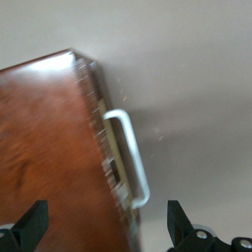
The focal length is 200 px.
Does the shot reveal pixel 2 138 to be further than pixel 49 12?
No

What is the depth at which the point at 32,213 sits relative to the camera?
0.128m

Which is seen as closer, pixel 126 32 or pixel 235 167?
pixel 126 32

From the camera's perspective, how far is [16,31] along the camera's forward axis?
41.3cm

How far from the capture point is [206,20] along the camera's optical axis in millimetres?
411

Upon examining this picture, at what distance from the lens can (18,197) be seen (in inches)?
10.72

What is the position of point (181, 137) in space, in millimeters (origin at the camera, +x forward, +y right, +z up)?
(471, 127, -26)

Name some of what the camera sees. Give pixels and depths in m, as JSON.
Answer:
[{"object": "handle", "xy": [136, 156], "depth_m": 0.314}]

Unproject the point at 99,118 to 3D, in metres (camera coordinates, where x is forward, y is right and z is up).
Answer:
(0.265, -0.035, 0.009)

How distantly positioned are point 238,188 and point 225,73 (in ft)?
0.933

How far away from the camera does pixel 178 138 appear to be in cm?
47.2

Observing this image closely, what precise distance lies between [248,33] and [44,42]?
16.39 inches

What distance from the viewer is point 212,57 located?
0.428 meters

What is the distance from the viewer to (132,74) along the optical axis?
0.435 meters

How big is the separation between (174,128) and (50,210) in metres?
0.308

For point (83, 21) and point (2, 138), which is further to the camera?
point (83, 21)

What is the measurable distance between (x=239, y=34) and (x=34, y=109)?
418 mm

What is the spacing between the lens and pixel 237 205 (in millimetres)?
519
